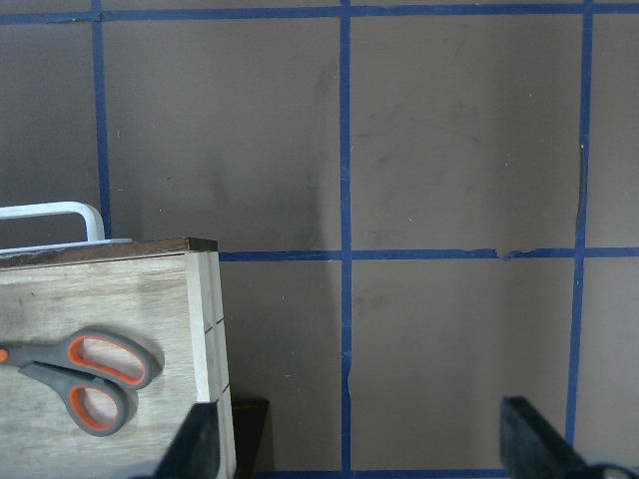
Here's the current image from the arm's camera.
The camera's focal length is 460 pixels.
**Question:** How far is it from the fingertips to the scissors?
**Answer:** 27.8 centimetres

